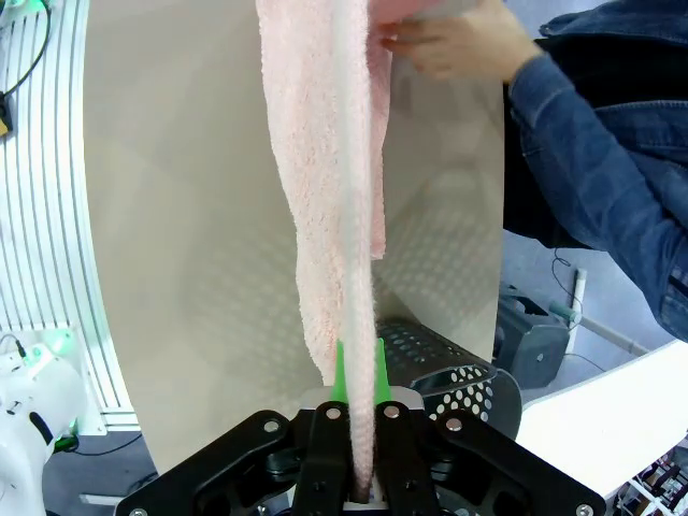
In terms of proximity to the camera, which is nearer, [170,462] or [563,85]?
[563,85]

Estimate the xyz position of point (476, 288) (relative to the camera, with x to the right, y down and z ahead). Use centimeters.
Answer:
(20.7, 3.7, 59.1)

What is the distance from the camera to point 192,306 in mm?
495

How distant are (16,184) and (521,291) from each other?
1912mm

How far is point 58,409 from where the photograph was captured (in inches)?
19.95

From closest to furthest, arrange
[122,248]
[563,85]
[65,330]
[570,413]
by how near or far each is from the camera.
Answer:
[563,85] < [122,248] < [65,330] < [570,413]

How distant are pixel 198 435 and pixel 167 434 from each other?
52mm

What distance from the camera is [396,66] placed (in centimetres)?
47.8

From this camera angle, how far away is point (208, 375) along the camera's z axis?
523mm

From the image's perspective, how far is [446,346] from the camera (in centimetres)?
41.8

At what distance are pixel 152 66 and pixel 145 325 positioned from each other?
34.6 centimetres

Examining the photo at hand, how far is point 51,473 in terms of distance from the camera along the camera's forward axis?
1426 millimetres

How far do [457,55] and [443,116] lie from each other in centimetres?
14.0

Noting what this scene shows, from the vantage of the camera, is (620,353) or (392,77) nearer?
(392,77)

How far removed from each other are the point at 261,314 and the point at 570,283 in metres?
1.859

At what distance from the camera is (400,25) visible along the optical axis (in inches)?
14.93

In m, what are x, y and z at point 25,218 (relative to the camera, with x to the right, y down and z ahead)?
(-0.573, -0.083, 0.521)

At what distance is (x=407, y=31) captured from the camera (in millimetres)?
377

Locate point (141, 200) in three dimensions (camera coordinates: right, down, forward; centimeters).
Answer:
(-26.2, -8.3, 44.6)

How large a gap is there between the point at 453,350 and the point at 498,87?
398 mm

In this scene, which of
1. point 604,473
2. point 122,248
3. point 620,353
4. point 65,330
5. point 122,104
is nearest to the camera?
point 122,104

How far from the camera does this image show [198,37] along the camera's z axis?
410mm

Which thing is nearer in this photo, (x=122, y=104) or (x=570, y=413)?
(x=122, y=104)
